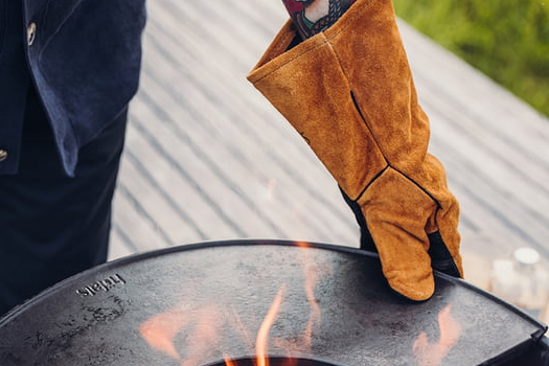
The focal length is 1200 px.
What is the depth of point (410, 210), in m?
1.27
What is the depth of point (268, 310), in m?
1.28
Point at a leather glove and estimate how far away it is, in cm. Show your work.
Location: (370, 137)
Edges: (323, 33), (433, 291)
Size in pixels = √((433 - 323)² + (291 - 33)²) = 280 px
True size ≈ 29.5 cm
Depth = focal length · true size / size in pixels = 1200 · 29.5 / 280 = 126.4 cm
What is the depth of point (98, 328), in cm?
125.5
